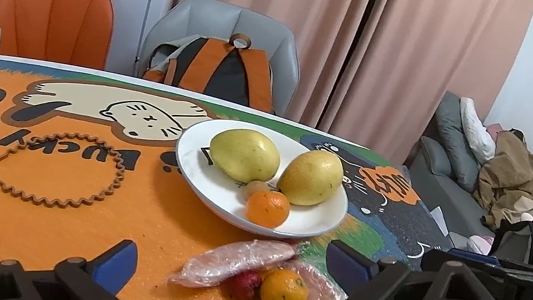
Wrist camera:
[request] Sorting by position in the frame with the lowest in the image listed first, which of the orange at (266, 209) or the red fruit at (244, 284) comes first?
[reply] the red fruit
[request] If the screen darkens row by row starting at the bottom, which of the red fruit at (244, 284) or the orange at (266, 209) goes dark first?
[reply] the red fruit
